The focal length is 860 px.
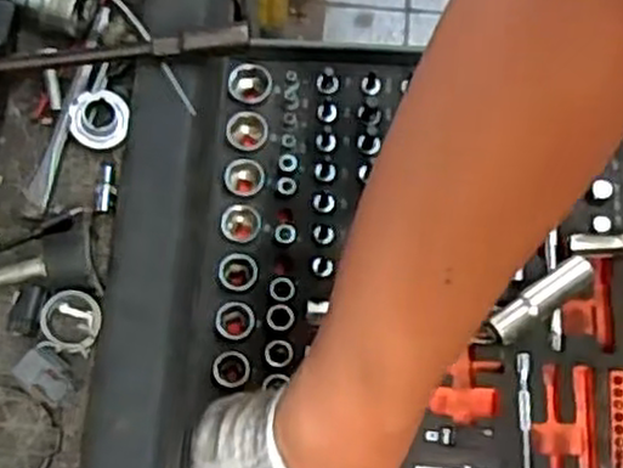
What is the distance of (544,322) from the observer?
22.69 inches

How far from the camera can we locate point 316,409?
1.271ft

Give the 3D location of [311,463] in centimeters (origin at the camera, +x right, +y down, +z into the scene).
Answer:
(0.0, 10.9, 40.7)

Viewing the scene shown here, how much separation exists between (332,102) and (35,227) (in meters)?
0.271

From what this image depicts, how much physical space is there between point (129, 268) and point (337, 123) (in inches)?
10.24

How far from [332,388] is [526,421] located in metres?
0.240

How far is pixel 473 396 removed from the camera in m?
0.578

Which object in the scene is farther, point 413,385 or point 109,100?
point 109,100

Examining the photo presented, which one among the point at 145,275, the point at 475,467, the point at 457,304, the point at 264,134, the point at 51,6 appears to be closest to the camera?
the point at 457,304

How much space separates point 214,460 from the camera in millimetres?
445

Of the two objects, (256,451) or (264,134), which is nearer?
(256,451)

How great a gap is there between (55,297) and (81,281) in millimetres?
15

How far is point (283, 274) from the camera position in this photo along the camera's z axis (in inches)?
23.40

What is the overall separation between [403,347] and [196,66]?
0.191 m

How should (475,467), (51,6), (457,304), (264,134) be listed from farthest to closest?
(264,134) → (475,467) → (51,6) → (457,304)

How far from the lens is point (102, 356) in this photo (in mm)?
402

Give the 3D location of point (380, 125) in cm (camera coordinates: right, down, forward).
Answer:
(5.0, -7.8, 63.4)

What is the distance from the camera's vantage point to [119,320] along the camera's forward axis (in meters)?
0.410

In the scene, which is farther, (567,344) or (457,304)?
(567,344)

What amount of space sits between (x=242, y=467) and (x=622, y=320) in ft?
0.996

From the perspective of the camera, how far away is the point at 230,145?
63.4 cm

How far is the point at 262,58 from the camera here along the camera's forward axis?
64.6cm

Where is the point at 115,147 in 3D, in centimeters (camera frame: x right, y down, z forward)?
(-10.5, -4.6, 46.2)
